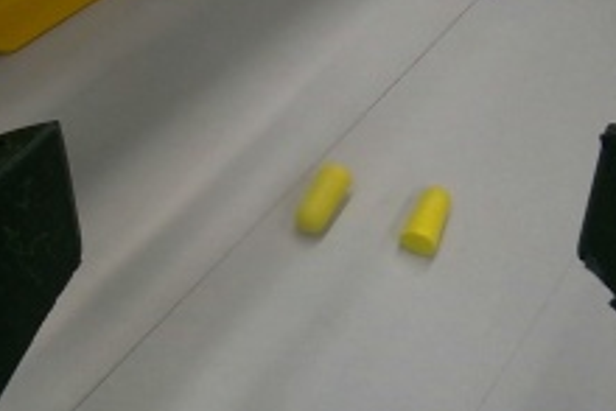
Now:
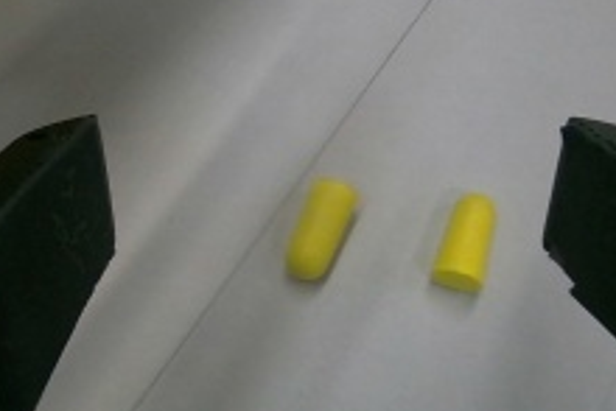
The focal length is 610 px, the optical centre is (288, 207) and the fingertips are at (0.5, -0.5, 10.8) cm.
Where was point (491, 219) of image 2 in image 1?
[447, 204]
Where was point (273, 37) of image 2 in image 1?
[300, 71]
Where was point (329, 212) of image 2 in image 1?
[331, 185]
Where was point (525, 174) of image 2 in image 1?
[476, 178]
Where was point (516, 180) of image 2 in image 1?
[469, 181]
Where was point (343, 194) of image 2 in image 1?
[341, 175]
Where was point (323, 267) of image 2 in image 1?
[322, 224]
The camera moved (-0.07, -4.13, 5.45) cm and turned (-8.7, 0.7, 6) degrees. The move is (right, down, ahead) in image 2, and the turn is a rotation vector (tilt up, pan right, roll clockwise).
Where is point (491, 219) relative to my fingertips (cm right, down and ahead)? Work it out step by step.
Match in image 1: (447, 204)
Lens distortion: small
With the camera's turn undone = (447, 204) rotated by (8.7, -0.7, -6) degrees = (435, 94)
Parallax in y = 94 - 219 = -125 px
Pixels from centre = 94 - 207 = -113 px
Depth = (focal length * move down - pixels from centre * move ahead) / parallax = (610 * (-4.13) - (-113) * 5.45) / (-125) = (-2519.3 - (-615.85)) / (-125) = -1903.45 / (-125) = 15.2 cm
Right of the camera = (x - centre x) * depth / focal length = (491 - 288) * 15.2 / 610 = 5.1 cm
Down from the camera = (y - centre y) * depth / focal length = (219 - 207) * 15.2 / 610 = 0.3 cm
From the fingertips = (right, down, depth) - fingertips = (5.1, 0.3, 15.2) - (0.5, -0.5, 10.8) = (4.6, 0.8, 4.4) cm
Would closing now pinch that exact spot? no
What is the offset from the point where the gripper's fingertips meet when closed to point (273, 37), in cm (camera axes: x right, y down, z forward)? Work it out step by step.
Match in image 1: (300, 71)
Lens distortion: small
With the camera's turn undone = (300, 71) rotated by (8.7, -0.7, -6) degrees = (273, -30)
Parallax in y = -30 - 37 = -67 px
Pixels from centre = -30 - 207 = -237 px
Depth = (focal length * move down - pixels from centre * move ahead) / parallax = (610 * (-4.13) - (-237) * 5.45) / (-67) = (-2519.3 - (-1291.65)) / (-67) = -1227.65 / (-67) = 18.3 cm
Right of the camera = (x - centre x) * depth / focal length = (273 - 288) * 18.3 / 610 = -0.5 cm
Down from the camera = (y - centre y) * depth / focal length = (37 - 207) * 18.3 / 610 = -5.1 cm
From the fingertips = (right, down, depth) - fingertips = (-0.5, -5.1, 18.3) - (0.5, -0.5, 10.8) = (-1.0, -4.6, 7.5) cm
Would closing now pinch that exact spot? no
